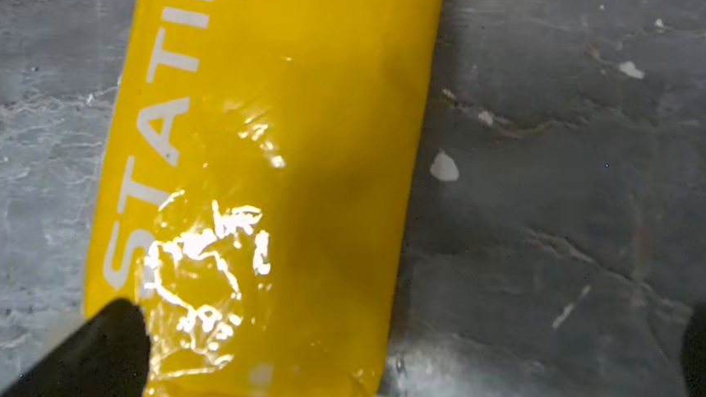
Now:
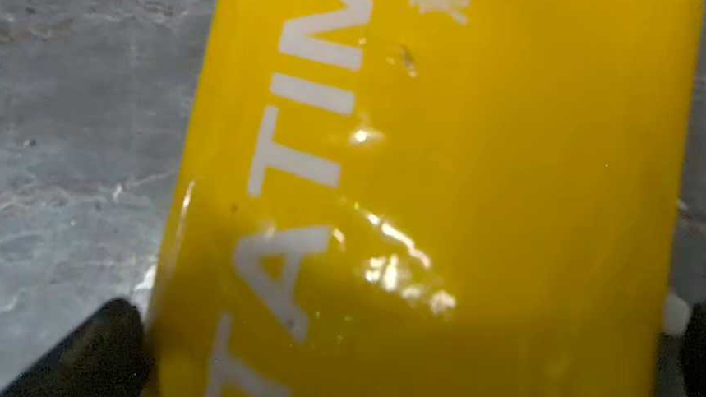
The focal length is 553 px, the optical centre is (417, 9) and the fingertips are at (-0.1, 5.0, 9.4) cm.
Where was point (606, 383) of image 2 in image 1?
[368, 197]
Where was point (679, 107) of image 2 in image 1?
[423, 26]
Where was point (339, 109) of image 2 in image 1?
[200, 26]
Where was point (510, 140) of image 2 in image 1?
[296, 40]
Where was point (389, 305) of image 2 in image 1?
[226, 143]
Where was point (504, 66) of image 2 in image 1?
out of view
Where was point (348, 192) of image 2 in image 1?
[203, 75]
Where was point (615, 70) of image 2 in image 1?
out of view
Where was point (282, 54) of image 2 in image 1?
out of view
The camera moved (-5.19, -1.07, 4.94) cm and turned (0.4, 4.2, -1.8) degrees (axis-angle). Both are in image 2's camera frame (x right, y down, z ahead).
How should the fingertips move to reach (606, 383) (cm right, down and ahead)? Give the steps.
In image 1: (368, 197)
Lens distortion: small
With the camera's turn undone = (368, 197) rotated by (-0.4, -4.2, 1.8) degrees = (321, 201)
Shift in x = 321 - 606 = -285 px
Pixels from centre = 321 - 417 = -96 px
Depth = (focal length · move right - pixels from centre · move ahead) / shift = (553 · (-5.19) - (-96) · 4.94) / (-285) = (-2870.07 - (-474.24)) / (-285) = -2395.83 / (-285) = 8.4 cm
Right of the camera ≈ 2.9 cm
Down from the camera ≈ 5.3 cm
From the fingertips = (right, down, depth) - fingertips = (2.9, 5.3, 8.4) - (-0.1, 5.0, 9.4) = (3.0, 0.3, -1.0) cm
Between the fingers? maybe
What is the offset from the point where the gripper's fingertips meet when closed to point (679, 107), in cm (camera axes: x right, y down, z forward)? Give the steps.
In image 1: (423, 26)
Lens distortion: small
With the camera's turn undone = (423, 26) rotated by (-0.4, -4.2, 1.8) degrees = (382, 29)
Shift in x = 382 - 679 = -297 px
Pixels from centre = 382 - 417 = -35 px
Depth = (focal length · move right - pixels from centre · move ahead) / shift = (553 · (-5.19) - (-35) · 4.94) / (-297) = (-2870.07 - (-172.9)) / (-297) = -2697.17 / (-297) = 9.1 cm
Right of the camera = (x - centre x) · depth / focal length = (679 - 417) · 9.1 / 553 = 4.3 cm
Down from the camera = (y - centre y) · depth / focal length = (107 - 9) · 9.1 / 553 = 1.6 cm
From the fingertips = (right, down, depth) - fingertips = (4.3, 1.6, 9.1) - (-0.1, 5.0, 9.4) = (4.4, -3.4, -0.3) cm
Between the fingers? no
